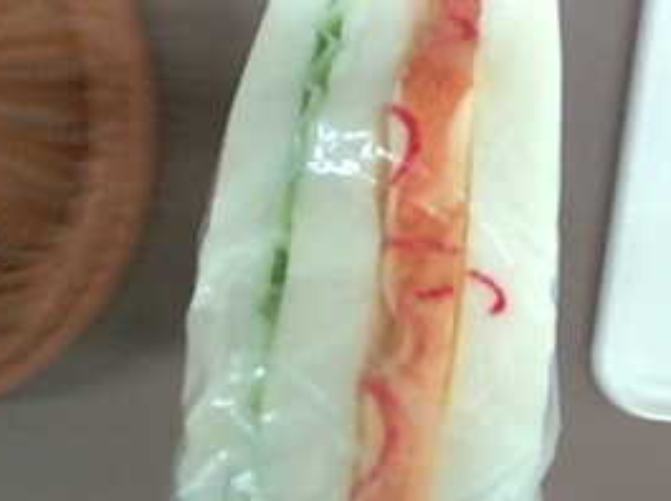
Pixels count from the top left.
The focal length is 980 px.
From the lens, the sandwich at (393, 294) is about 12 centimeters away.
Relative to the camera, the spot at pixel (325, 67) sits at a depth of 14 centimeters.
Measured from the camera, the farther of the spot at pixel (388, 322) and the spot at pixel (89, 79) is the spot at pixel (89, 79).
